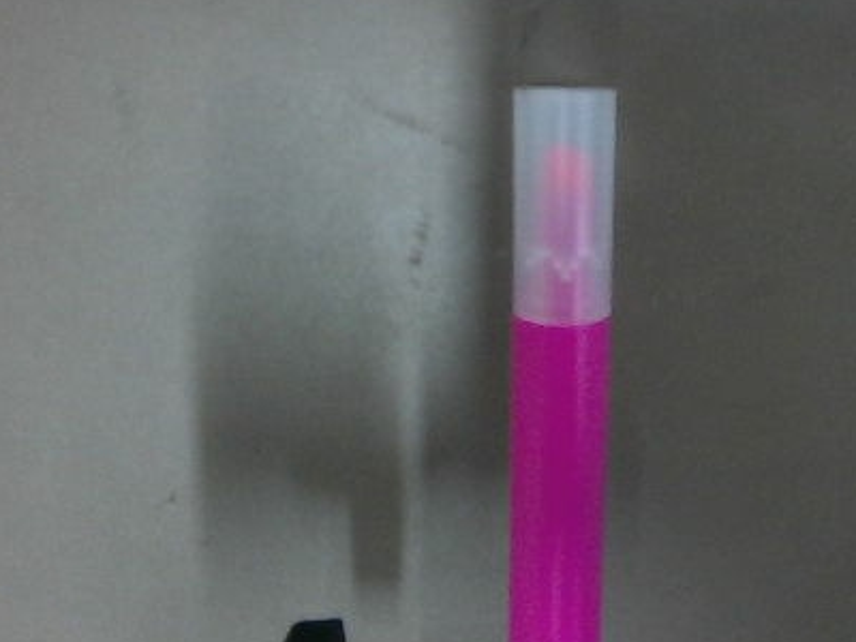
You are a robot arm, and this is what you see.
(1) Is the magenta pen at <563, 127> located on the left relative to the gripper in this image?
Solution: yes
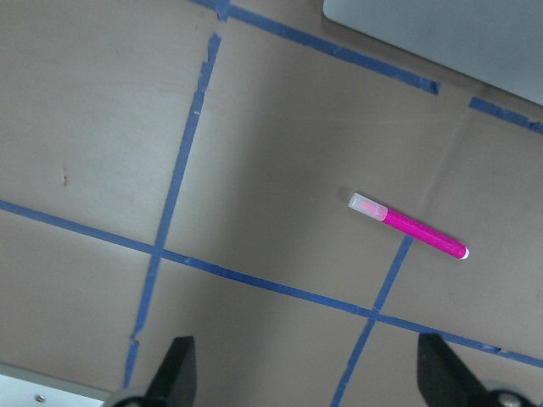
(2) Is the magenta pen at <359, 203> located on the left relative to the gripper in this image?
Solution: no
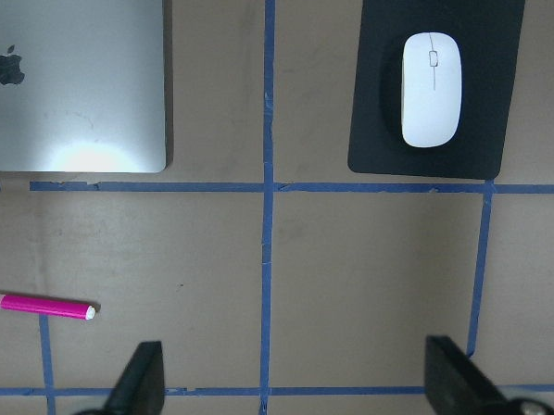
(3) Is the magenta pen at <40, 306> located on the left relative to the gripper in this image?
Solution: yes
